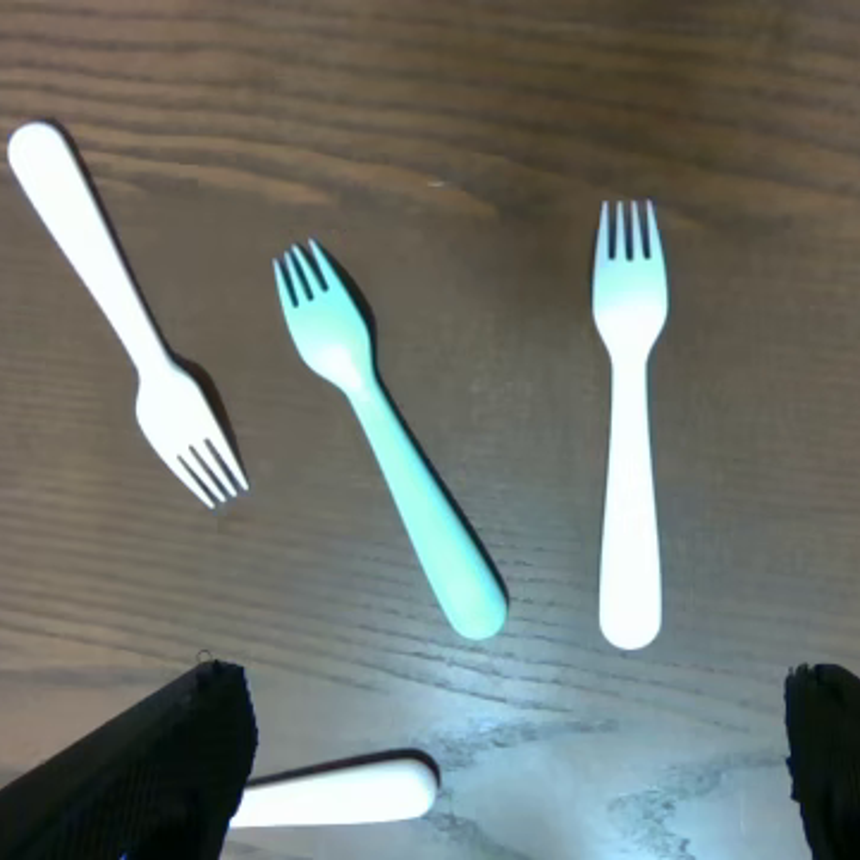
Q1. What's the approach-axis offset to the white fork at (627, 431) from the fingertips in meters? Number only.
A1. 0.181

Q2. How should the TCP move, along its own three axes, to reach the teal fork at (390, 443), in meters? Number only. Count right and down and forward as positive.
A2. -0.044, 0.057, 0.183

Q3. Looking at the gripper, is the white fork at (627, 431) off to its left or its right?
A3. right

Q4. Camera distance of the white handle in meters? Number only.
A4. 0.289

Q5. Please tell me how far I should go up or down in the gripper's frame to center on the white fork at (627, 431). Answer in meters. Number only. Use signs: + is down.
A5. 0.051

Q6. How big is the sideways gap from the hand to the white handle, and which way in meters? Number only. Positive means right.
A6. -0.065

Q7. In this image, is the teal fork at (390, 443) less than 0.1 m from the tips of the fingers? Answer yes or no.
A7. No.

